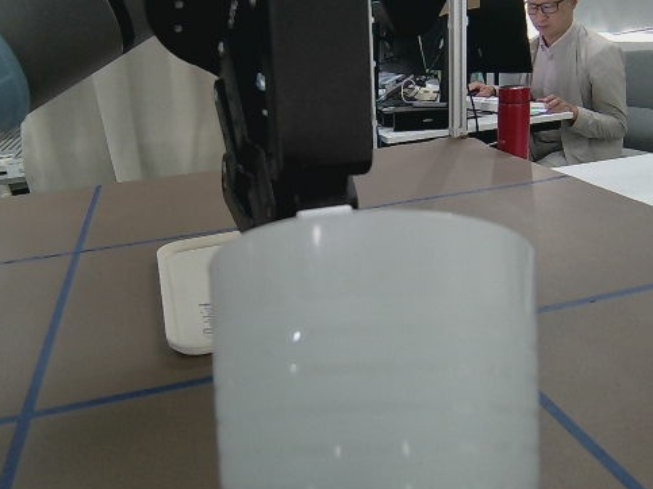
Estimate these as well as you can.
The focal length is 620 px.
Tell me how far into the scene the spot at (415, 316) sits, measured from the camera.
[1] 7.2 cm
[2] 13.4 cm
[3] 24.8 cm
2
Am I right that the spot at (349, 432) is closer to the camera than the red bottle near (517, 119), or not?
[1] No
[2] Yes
2
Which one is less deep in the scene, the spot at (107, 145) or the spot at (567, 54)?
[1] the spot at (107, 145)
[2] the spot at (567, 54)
1
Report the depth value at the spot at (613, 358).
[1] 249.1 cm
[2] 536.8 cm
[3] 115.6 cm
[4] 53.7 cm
4
